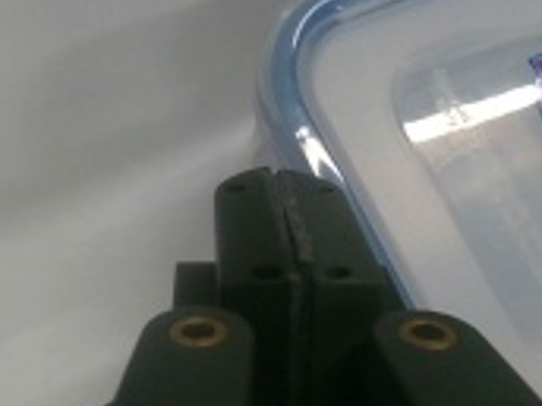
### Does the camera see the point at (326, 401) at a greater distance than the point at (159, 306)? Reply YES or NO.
NO.

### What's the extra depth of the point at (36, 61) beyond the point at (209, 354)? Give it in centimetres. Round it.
8

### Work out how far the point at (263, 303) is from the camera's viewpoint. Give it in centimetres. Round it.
9

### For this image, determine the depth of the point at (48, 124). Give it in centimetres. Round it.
15

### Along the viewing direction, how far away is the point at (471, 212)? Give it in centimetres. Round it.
15

